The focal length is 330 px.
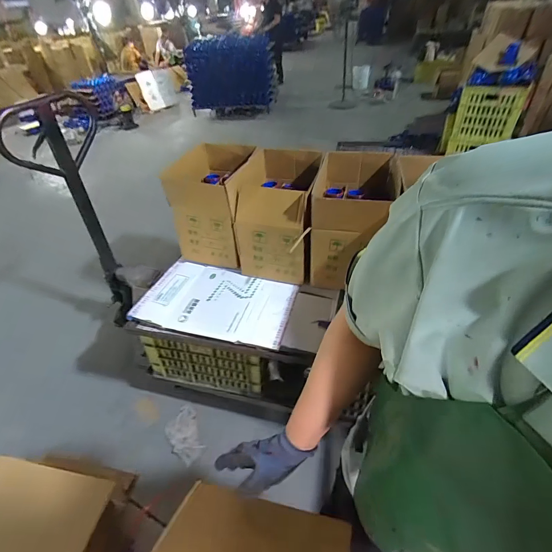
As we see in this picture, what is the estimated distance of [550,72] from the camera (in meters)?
2.02

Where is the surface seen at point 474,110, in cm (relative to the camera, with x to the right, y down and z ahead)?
(108.2, -90.2, 178.1)

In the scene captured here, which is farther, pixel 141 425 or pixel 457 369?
pixel 141 425

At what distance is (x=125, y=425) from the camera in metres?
1.36

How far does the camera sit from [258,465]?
48.9cm

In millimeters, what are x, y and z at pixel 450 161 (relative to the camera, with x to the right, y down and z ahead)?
(115, -75, 215)

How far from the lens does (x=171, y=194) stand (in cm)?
123.4

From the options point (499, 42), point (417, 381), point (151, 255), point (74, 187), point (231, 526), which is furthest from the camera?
point (151, 255)

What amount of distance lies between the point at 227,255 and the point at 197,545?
106.1cm

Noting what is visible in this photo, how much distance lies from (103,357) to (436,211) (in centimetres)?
190.0

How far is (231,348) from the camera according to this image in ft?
3.77

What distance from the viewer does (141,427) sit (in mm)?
1378

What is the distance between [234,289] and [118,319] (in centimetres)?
69.9

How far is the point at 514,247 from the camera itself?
0.18 meters

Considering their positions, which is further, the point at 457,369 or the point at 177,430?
the point at 177,430

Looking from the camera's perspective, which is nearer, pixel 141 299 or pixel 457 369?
pixel 457 369

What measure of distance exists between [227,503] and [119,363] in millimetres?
1452

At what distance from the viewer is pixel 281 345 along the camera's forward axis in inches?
43.58

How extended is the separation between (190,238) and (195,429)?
0.83 m

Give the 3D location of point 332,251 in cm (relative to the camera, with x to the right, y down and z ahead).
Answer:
(20.7, -8.8, 118.8)

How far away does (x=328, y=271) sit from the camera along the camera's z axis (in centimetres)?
124.7

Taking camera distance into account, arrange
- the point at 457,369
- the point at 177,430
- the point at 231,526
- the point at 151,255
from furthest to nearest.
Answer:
the point at 151,255 → the point at 177,430 → the point at 231,526 → the point at 457,369

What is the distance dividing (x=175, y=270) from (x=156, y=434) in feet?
2.31
